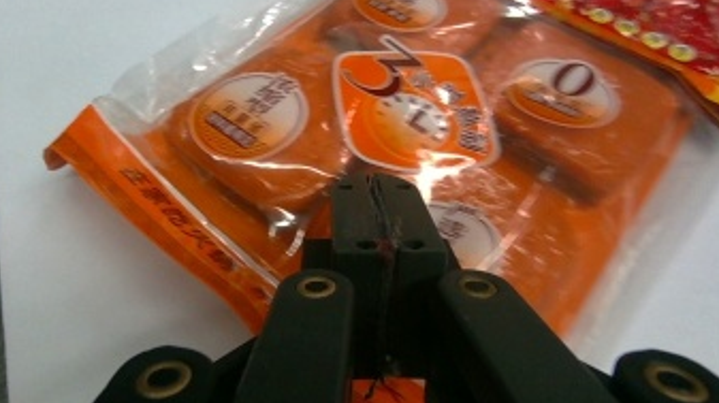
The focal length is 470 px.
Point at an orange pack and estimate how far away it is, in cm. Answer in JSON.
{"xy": [459, 71], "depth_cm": 16.0}
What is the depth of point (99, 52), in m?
0.187
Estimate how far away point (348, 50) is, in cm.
16.1
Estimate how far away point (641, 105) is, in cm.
15.8
